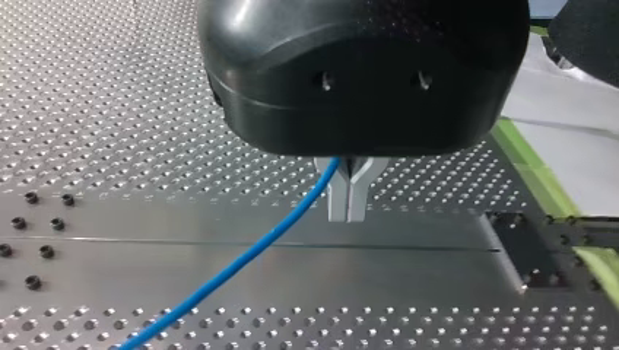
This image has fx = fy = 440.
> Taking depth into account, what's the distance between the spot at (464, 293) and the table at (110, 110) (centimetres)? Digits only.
43.1
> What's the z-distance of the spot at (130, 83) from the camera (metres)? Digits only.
0.561
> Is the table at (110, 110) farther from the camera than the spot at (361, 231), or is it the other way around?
table at (110, 110)
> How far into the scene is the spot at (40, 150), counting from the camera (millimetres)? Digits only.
443
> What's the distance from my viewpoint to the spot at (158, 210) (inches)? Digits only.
16.2
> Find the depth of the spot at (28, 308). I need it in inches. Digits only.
12.6
